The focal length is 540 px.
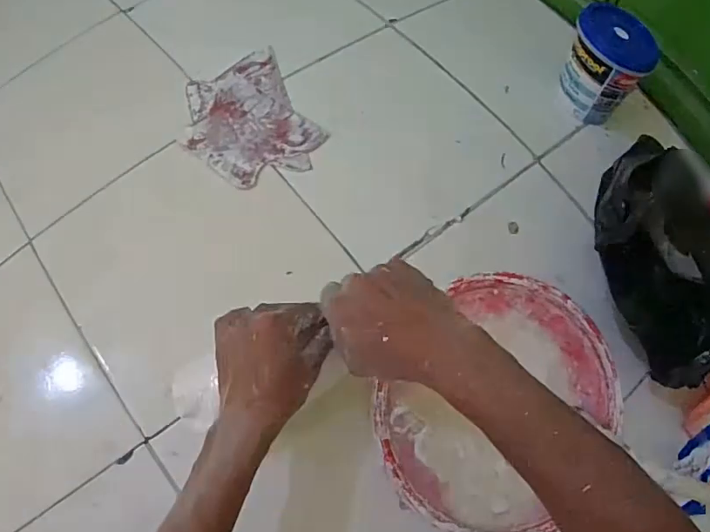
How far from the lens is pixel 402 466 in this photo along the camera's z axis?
50.6cm

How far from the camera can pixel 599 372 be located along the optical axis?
0.577 m

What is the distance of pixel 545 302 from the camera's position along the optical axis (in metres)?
0.595

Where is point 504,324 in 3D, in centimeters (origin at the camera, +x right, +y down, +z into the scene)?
(17.2, 6.2, 59.4)

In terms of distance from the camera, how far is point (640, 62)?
23.71 inches

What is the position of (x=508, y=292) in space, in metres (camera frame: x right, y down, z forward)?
(0.176, 0.026, 0.597)

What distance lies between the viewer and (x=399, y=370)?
1.239ft

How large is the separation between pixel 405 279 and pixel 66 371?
387 mm

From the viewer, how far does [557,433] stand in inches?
12.78

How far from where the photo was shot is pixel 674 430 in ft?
1.823

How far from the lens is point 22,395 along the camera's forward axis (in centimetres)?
50.2

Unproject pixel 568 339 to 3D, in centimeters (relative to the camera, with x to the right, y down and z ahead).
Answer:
(25.2, 7.7, 58.9)

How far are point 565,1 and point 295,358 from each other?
2.519 ft

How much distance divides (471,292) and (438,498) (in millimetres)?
226

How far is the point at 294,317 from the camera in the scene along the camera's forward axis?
0.435 metres
